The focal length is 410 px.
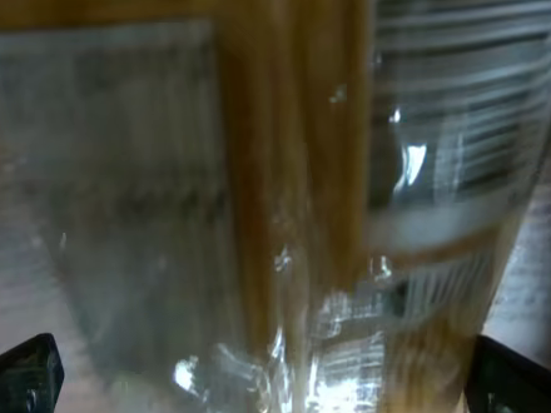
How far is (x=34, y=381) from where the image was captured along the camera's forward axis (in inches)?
3.23

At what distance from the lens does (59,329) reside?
0.124 meters

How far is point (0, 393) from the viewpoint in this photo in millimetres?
72

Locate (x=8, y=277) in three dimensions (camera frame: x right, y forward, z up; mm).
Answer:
(-75, 111, -20)

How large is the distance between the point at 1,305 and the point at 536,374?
0.443 feet

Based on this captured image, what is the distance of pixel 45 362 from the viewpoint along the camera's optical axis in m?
0.086

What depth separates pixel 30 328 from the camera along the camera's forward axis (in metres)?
0.123

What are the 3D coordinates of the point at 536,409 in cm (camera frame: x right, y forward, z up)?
(4.6, 7.2, -3.6)

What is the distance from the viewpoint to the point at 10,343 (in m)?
0.126

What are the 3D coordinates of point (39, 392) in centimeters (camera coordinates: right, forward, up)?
(-5.0, 8.4, -3.9)

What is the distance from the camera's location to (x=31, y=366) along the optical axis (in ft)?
0.266

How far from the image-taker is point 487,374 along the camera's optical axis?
0.086m

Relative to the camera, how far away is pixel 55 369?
0.299ft
